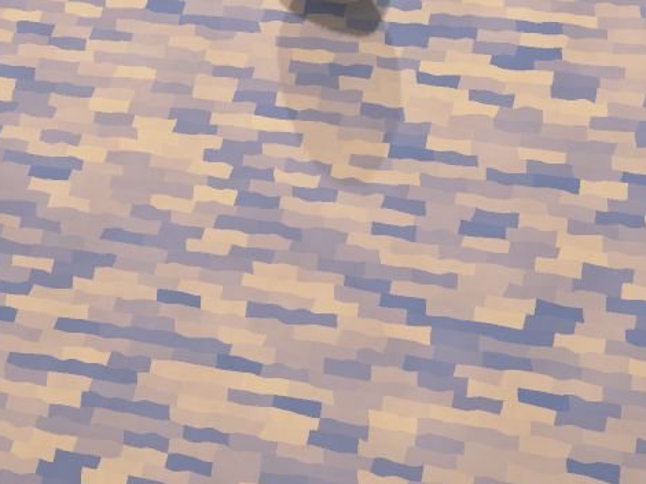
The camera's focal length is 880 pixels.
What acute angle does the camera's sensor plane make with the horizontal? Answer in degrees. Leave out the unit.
14

